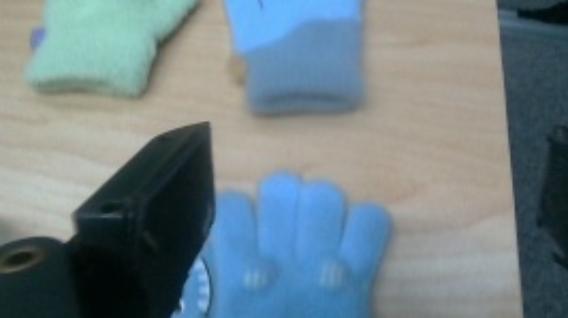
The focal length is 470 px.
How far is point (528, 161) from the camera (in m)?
0.968
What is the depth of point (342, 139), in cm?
22.6
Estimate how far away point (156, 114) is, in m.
0.232
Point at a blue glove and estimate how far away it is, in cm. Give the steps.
Pixel: (295, 18)
Edge pixels: (231, 36), (361, 36)
Size in pixels = 361 - 231 = 130 px
Physical size ≈ 7.3 cm
Distance = focal length · physical size / size in pixels = 470 · 7.3 / 130 = 26.4 cm
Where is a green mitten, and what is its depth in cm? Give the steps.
Pixel: (116, 3)
Edge pixels: (46, 8), (167, 35)
Size in pixels = √((167 - 46)² + (35 - 8)²) = 124 px
Physical size ≈ 6.8 cm
Distance = focal length · physical size / size in pixels = 470 · 6.8 / 124 = 25.8 cm
